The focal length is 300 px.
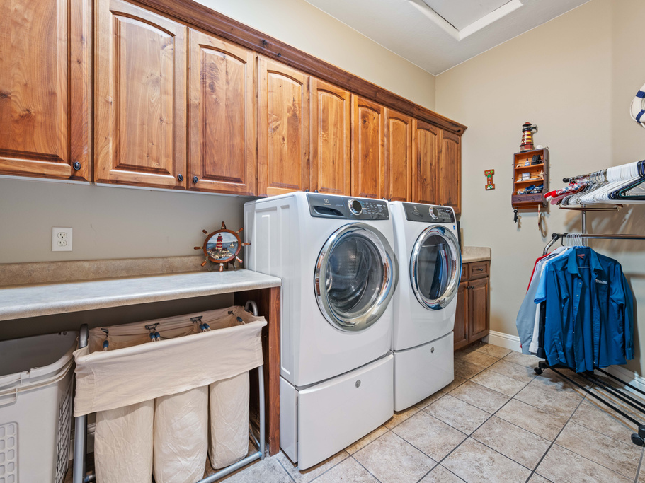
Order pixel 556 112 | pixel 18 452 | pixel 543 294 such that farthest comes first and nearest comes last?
pixel 556 112 > pixel 543 294 > pixel 18 452

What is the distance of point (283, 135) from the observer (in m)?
1.86

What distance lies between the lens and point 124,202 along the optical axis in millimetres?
1674

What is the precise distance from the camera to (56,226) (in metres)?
1.52

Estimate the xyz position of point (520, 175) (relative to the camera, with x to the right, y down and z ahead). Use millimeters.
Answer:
(1830, -616, 2687)

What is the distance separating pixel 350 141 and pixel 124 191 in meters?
1.48

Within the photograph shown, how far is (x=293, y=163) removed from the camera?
190 cm

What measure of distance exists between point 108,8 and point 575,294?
122 inches

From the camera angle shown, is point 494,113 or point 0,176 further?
point 494,113

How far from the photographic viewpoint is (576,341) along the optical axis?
6.52 feet

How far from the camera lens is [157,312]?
1.73 meters

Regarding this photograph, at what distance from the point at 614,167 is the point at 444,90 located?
216cm

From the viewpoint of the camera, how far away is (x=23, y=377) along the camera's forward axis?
1.01m

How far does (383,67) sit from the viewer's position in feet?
9.67

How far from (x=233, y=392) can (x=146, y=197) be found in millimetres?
1178

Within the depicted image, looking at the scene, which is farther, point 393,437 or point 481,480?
point 393,437

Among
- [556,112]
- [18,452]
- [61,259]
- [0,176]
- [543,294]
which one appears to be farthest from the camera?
[556,112]

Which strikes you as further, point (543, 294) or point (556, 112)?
point (556, 112)

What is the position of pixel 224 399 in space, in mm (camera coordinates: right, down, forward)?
(-445, 723, 1364)

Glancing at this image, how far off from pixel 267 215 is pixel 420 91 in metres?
2.64

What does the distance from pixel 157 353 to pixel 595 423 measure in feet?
7.68

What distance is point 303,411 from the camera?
4.50ft

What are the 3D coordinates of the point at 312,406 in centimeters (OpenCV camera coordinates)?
(-4, 77, 139)
